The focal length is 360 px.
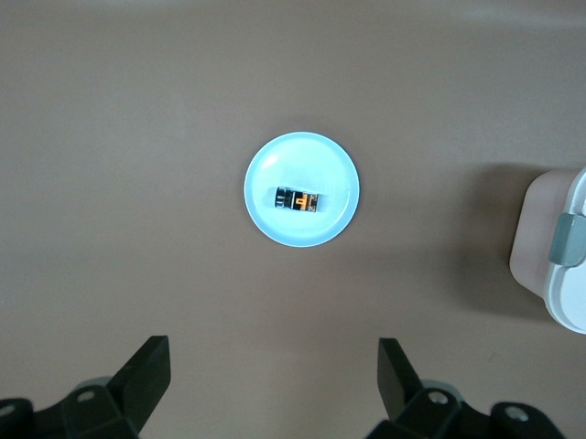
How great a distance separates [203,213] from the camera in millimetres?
603

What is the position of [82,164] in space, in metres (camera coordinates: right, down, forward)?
(-0.360, -0.100, 0.595)

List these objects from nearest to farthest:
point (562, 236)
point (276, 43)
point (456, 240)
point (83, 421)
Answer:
point (83, 421) → point (562, 236) → point (276, 43) → point (456, 240)

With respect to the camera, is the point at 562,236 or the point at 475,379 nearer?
the point at 562,236

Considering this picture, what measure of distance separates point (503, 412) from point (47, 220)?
2.336 ft

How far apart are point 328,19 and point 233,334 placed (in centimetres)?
54.9

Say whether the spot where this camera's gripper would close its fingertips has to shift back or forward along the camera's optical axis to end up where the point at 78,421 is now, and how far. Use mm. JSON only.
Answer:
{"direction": "back", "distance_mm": 71}

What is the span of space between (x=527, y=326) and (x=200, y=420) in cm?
61.8

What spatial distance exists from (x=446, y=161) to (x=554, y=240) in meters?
0.20

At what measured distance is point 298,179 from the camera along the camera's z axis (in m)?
0.59

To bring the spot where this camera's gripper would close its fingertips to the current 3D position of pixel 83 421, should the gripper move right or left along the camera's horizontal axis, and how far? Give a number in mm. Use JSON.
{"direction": "left", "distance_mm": 45}

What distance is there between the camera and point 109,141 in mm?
589

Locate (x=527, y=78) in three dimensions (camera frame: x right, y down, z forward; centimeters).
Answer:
(36.7, -23.0, 55.7)

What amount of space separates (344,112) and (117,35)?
15.16 inches

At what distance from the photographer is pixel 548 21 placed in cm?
54.4

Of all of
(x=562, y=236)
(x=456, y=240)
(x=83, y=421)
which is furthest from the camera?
(x=456, y=240)

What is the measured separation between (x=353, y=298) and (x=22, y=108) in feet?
2.11

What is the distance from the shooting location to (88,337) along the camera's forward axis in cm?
64.1

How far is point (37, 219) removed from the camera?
61.1cm

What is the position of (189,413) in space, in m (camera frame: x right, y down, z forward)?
(-0.198, 0.357, 0.659)

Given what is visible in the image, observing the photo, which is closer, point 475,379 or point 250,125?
point 250,125

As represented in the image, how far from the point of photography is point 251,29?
0.56 m

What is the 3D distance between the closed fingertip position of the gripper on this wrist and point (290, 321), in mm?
476

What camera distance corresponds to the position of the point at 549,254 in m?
0.45

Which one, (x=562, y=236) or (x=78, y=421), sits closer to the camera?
(x=78, y=421)

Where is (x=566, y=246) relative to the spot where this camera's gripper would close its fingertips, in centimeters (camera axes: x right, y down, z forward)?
(34.6, -3.4, 27.2)

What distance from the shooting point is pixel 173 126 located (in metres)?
0.58
